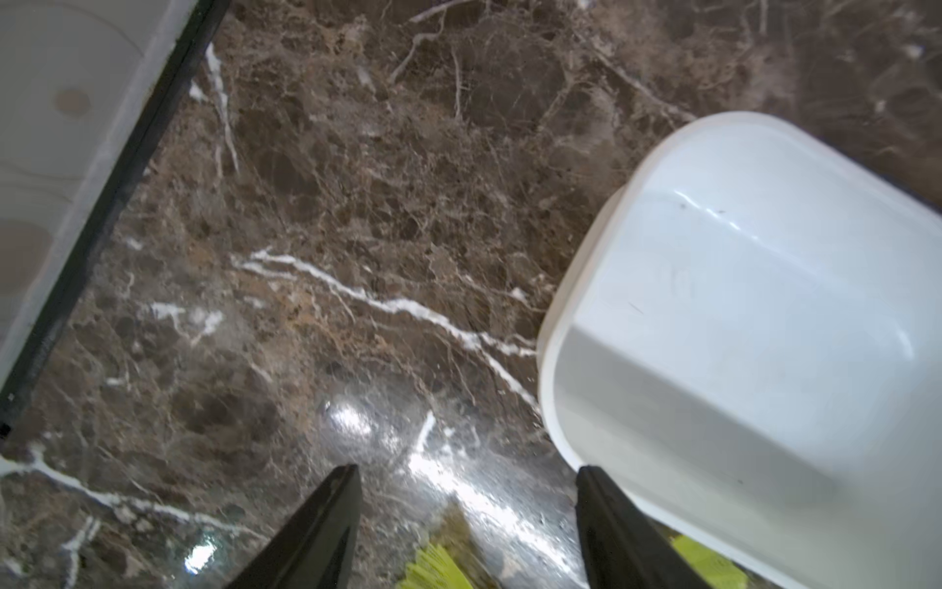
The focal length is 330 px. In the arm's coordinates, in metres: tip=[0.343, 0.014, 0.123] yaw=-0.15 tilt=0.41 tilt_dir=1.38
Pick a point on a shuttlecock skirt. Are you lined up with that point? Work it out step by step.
Shuttlecock skirt: pixel (432, 566)
Where the gripper would land: (463, 367)
Error right in the picture ≈ -0.021 m
Error up in the picture ≈ -0.124 m
Picture right, in the arm's axes = (cos(yaw), sin(yaw)) = (cos(-0.15), sin(-0.15)) = (0.989, -0.149)
Picture up, in the arm's axes = (-sin(yaw), cos(yaw)) = (0.149, 0.989)
Move = error right × picture right + error up × picture up = -0.021 × (0.989, -0.149) + (-0.124) × (0.149, 0.989) = (-0.039, -0.120) m
New position = tip + move = (0.343, 0.014) + (-0.039, -0.120) = (0.304, -0.106) m
Distance to move = √((-0.039)² + (-0.120)²) = 0.126 m
Lined up (within 0.02 m)? 0.126 ≥ 0.02, so no
